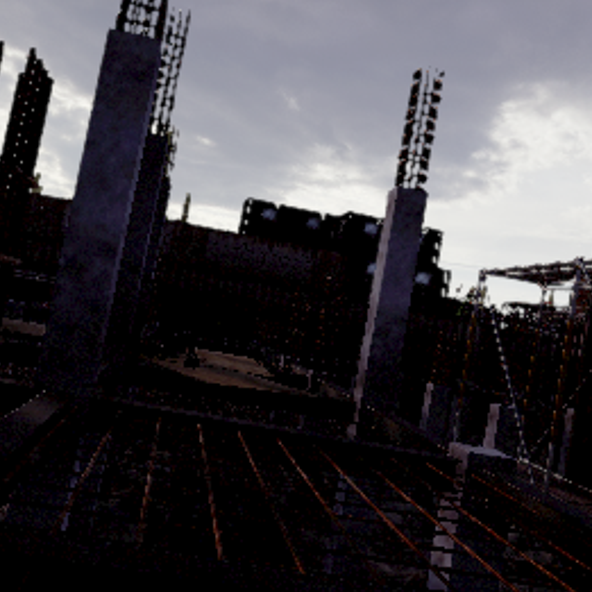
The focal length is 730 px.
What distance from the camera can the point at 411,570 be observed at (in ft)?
54.2

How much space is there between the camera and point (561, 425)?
30581 millimetres

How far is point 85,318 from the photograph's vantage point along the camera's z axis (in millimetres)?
7966

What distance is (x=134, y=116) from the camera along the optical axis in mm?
8065

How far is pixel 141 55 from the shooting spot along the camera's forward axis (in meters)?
8.08

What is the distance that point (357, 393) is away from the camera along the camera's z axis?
13958 millimetres

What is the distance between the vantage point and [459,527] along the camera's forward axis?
28.3 ft

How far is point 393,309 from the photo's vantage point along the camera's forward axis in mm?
13715

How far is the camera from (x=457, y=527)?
8.64 metres
